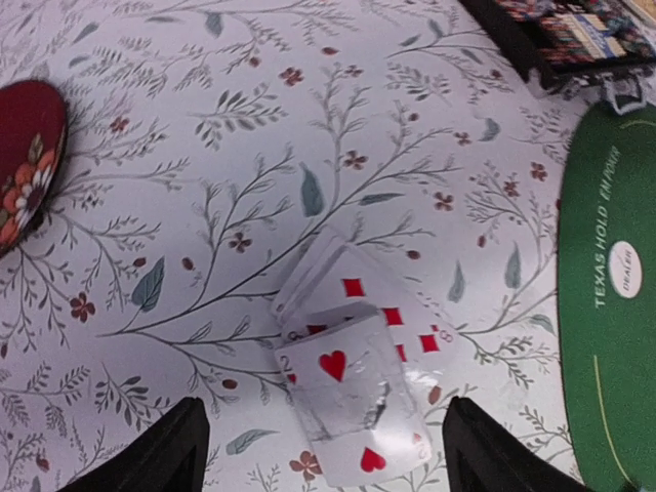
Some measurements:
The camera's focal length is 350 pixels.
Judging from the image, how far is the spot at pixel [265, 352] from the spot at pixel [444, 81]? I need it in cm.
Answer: 23.0
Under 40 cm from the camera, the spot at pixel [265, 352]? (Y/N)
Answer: Y
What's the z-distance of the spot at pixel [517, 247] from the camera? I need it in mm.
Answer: 212
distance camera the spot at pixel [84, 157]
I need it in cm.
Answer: 20.0
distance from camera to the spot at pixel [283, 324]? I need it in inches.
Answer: 7.2
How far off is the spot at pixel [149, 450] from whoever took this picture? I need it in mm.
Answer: 62
